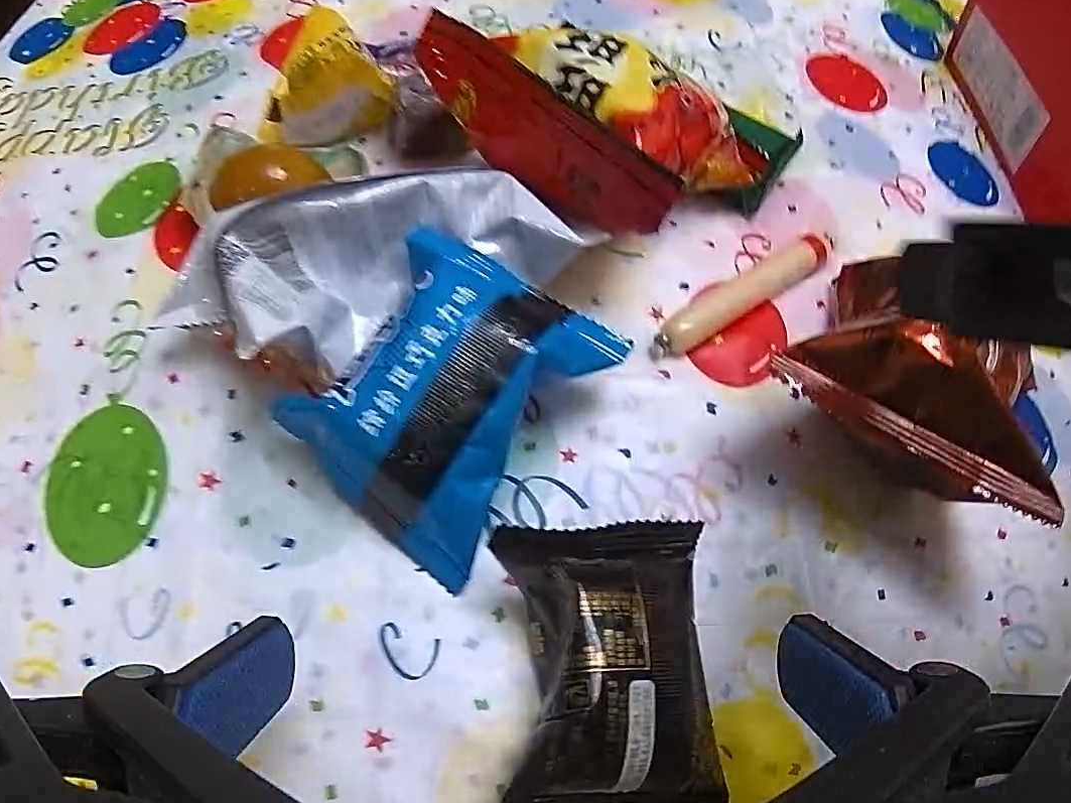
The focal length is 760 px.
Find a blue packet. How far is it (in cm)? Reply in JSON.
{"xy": [435, 397], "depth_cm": 17.9}
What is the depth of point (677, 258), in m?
0.252
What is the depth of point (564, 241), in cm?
21.2
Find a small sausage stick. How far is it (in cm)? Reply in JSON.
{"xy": [748, 296], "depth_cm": 23.8}
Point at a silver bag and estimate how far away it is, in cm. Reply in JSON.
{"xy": [345, 246], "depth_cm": 20.8}
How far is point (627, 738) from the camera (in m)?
0.154
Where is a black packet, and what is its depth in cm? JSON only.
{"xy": [617, 669], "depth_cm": 15.8}
